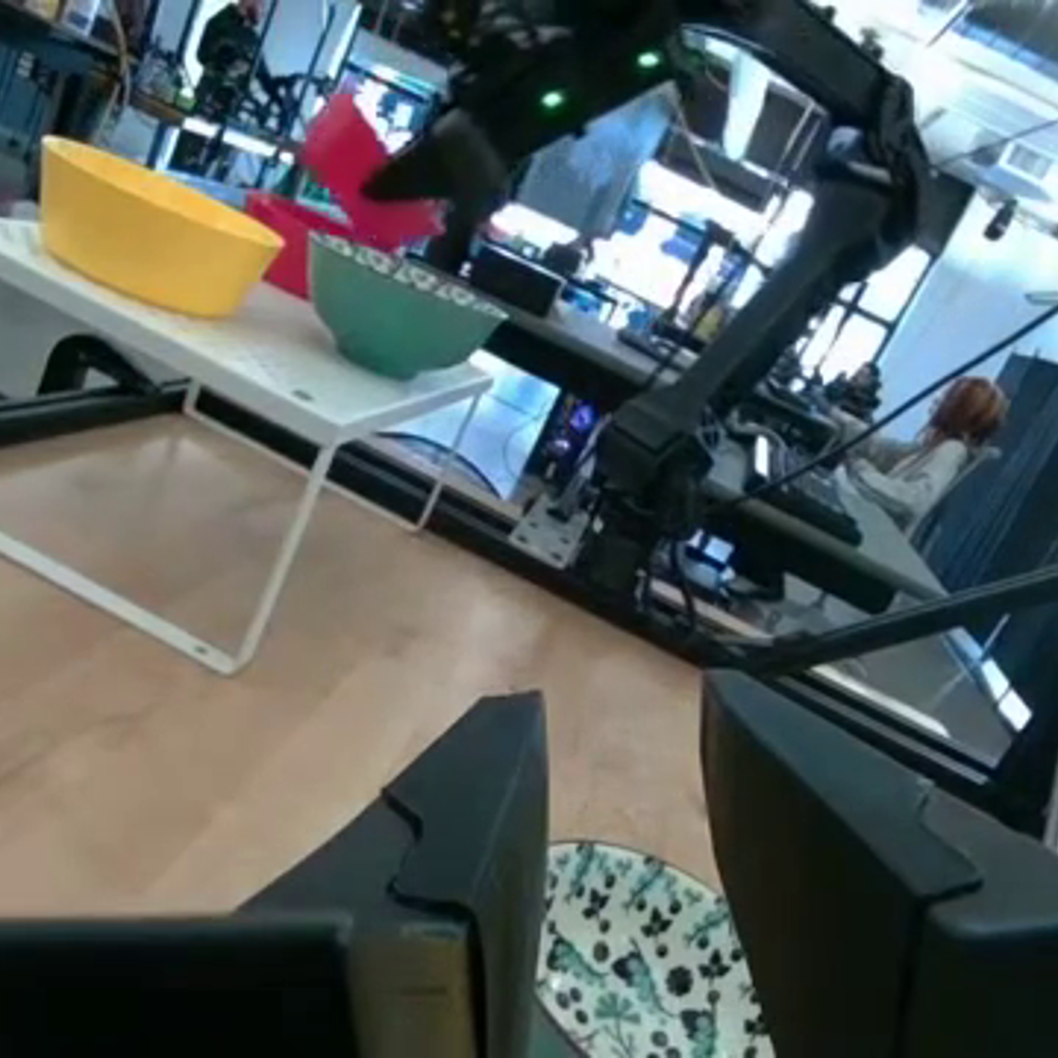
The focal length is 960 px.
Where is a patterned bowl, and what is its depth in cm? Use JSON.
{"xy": [409, 321], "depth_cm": 50.1}
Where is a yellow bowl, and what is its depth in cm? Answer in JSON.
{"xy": [142, 233], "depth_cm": 42.5}
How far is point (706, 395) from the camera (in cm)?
73.9
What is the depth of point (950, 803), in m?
0.072
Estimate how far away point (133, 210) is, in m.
0.419
